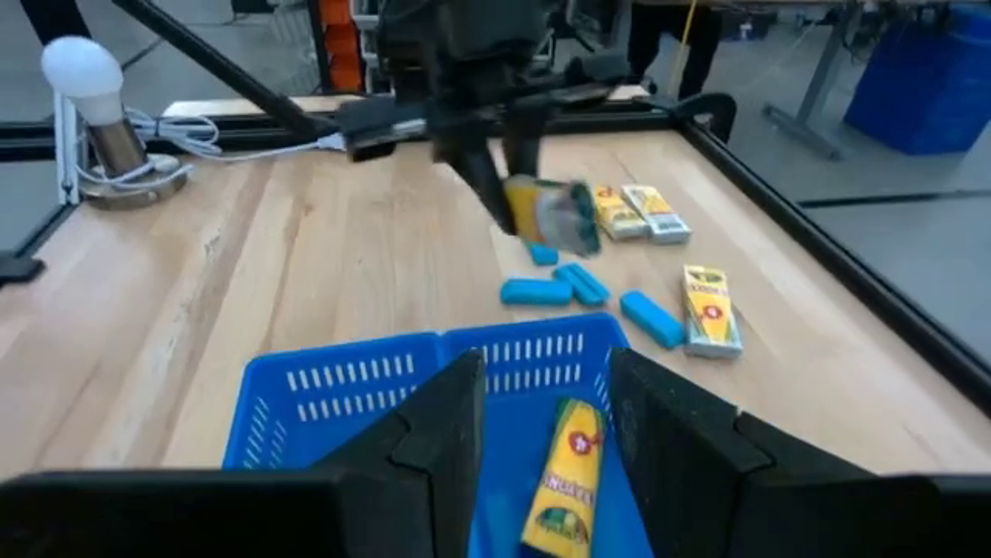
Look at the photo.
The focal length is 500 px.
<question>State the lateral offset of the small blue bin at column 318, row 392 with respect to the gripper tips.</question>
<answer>Just about 12.3 cm left.</answer>
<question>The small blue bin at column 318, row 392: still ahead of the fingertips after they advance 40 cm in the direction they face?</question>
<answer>nope</answer>
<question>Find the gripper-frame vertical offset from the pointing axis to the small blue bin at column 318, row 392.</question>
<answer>It's 12.0 cm down in the gripper's frame.</answer>
